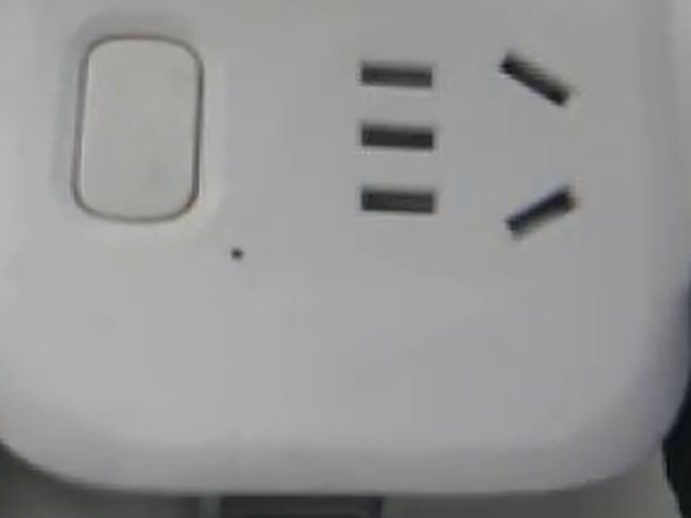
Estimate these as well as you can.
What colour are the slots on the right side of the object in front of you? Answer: The slots are black.
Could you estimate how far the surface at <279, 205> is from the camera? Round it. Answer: 4 inches
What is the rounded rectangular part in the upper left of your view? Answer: A button or switch.
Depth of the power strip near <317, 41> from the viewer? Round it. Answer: 4 inches
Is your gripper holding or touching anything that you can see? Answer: No gripper is visible in the picture, so I can't see it holding or touching anything.
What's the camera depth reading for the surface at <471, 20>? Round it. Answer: 4 inches
